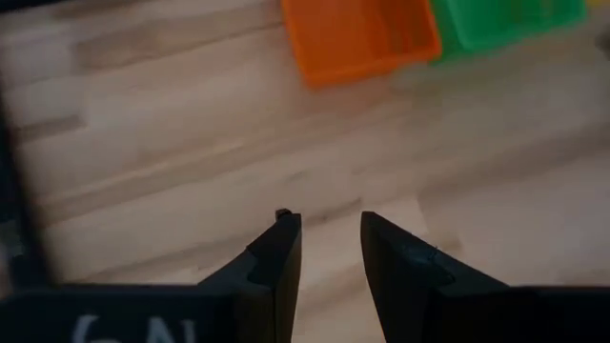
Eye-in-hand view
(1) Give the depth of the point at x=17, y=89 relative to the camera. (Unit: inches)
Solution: 10.0 in
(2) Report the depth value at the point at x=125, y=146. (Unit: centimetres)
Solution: 26.0 cm
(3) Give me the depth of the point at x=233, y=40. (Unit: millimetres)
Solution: 274 mm
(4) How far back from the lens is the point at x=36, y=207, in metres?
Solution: 0.250 m
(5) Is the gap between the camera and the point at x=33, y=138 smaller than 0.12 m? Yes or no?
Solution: No
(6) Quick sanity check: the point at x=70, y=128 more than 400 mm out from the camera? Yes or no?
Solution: No
